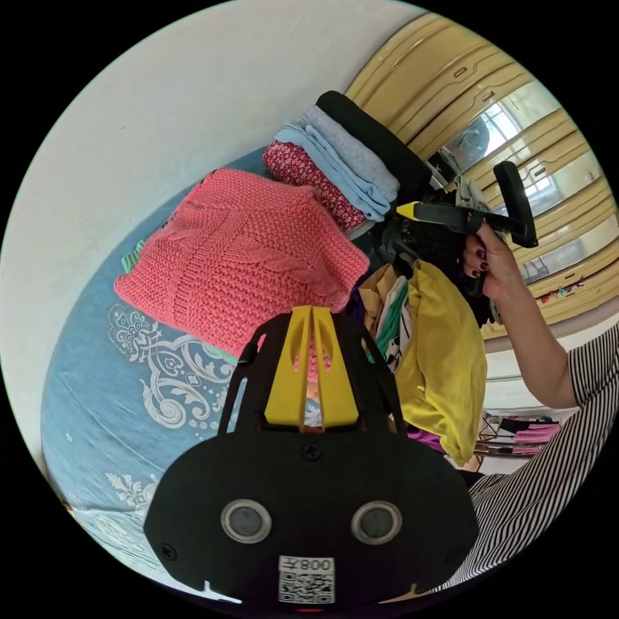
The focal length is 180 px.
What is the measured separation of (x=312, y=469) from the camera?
0.04m

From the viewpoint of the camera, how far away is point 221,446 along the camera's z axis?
46 mm

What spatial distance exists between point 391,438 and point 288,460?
1.36 inches

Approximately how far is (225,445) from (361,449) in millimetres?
44

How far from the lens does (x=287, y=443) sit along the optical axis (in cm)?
4.9

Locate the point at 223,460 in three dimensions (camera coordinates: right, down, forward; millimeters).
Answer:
(-28, 47, 42)

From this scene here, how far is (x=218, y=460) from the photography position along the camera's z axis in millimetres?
42

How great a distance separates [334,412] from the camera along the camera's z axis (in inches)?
2.54

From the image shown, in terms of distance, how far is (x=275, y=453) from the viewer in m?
0.05

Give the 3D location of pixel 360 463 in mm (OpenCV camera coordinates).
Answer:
(15, 46, 43)

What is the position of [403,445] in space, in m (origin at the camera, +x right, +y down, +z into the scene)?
(0.031, 0.044, 0.046)

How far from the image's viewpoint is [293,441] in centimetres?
5.0

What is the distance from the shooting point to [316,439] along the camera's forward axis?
50mm

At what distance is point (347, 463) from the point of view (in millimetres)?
43
